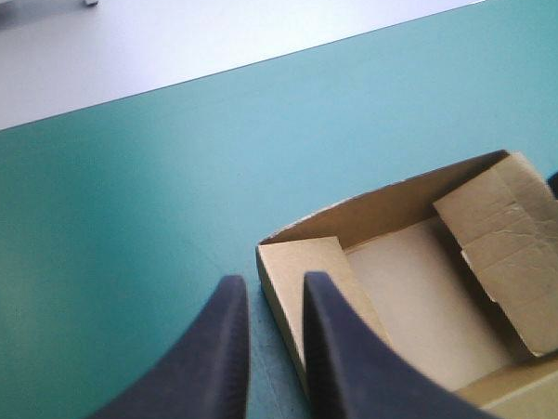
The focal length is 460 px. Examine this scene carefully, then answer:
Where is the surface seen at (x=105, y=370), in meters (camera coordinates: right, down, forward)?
(-0.179, 0.166, 0.485)

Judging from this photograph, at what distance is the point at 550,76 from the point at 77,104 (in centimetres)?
117.8

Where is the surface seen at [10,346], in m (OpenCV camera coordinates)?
(-0.286, 0.145, 0.497)

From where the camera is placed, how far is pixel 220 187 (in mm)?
590

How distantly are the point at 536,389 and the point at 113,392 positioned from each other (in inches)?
15.05

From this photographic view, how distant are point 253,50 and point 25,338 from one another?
110.9 cm

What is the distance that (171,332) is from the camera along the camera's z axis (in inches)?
19.79

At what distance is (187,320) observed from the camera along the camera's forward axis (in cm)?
50.9

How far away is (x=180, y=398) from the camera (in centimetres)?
6.8

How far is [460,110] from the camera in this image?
2.124 ft

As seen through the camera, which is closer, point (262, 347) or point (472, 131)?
point (262, 347)

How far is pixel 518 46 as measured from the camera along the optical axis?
707 mm

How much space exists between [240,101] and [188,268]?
260 millimetres

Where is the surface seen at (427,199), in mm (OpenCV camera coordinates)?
(157, -11, 492)

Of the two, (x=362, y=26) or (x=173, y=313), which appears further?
(x=362, y=26)

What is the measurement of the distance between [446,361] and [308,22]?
122.3cm

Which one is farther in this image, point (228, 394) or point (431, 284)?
point (431, 284)

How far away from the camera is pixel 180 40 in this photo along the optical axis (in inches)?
56.30

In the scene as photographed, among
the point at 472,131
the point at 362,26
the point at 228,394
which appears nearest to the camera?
the point at 228,394

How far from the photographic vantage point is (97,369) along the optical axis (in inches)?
19.10

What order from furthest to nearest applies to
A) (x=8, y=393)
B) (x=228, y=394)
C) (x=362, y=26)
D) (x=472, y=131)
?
(x=362, y=26)
(x=472, y=131)
(x=8, y=393)
(x=228, y=394)

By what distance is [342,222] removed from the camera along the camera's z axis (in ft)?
1.50

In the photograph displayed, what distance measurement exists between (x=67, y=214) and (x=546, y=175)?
60.6 cm
